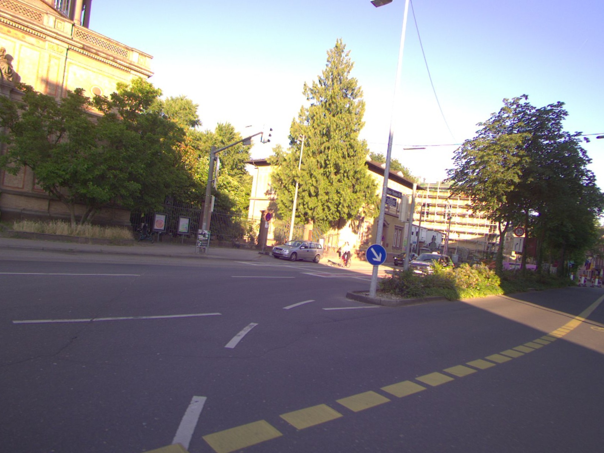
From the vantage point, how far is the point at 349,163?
33.8m

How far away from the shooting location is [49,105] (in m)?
15.6

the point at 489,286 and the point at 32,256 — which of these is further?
the point at 489,286

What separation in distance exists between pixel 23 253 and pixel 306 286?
9540mm

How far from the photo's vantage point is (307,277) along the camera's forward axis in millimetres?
15093

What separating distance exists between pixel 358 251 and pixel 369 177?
30.1 feet

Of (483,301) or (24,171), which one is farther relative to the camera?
(24,171)

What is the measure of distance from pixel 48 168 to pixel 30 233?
105 inches

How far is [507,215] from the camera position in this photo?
1956cm

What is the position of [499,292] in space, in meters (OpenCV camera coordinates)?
(9.33, 2.98, 17.34)

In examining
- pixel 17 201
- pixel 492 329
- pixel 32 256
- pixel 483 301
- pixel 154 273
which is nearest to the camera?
pixel 492 329

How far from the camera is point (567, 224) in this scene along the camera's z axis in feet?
107

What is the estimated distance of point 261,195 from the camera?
47.1 meters

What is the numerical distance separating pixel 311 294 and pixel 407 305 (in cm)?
271

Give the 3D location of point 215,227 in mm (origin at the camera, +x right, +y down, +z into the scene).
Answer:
(-6623, 117, 28764)

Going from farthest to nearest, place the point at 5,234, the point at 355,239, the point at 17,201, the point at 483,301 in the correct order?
the point at 355,239 > the point at 17,201 > the point at 5,234 > the point at 483,301

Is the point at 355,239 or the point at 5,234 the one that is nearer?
the point at 5,234

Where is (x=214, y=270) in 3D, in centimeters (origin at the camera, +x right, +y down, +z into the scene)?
(-321, 156, 1373)

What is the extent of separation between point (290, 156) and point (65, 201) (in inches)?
767

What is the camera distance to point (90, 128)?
743 inches

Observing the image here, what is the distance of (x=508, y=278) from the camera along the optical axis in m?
20.9

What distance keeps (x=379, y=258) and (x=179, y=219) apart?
2114cm

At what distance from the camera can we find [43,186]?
55.4ft
